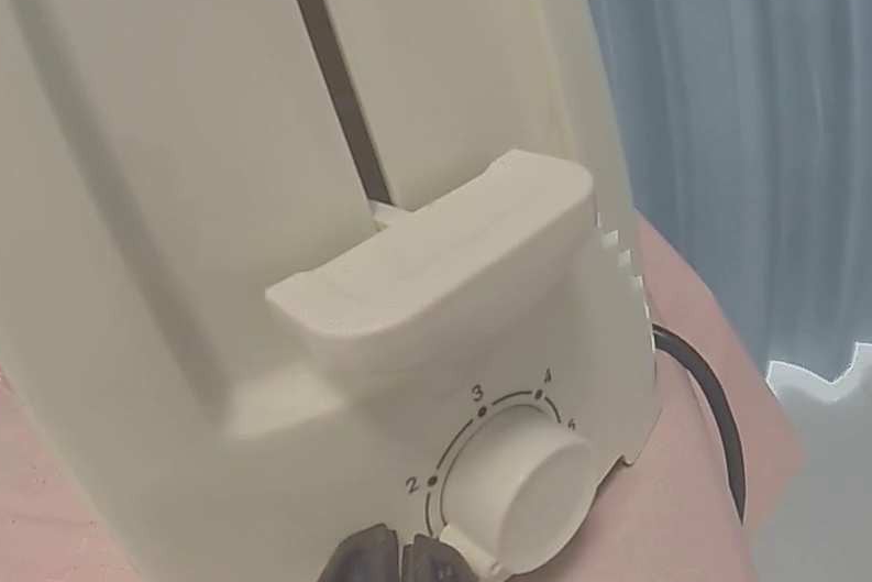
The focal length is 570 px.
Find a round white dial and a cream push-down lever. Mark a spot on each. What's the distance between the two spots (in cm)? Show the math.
Round white dial: pixel (516, 487), depth: about 8.9 cm
Cream push-down lever: pixel (436, 266), depth: about 7.3 cm
Gap in the image plane: about 4.0 cm
Depth gap = 8.9 - 7.3 = 1.6 cm
Distance = sqrt(gap in the image plane^2 + depth gap^2) = sqrt(4.0^2 + 1.6^2) = 4.3 cm
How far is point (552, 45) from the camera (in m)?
0.095
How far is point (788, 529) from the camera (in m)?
0.765
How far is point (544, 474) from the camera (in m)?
0.093
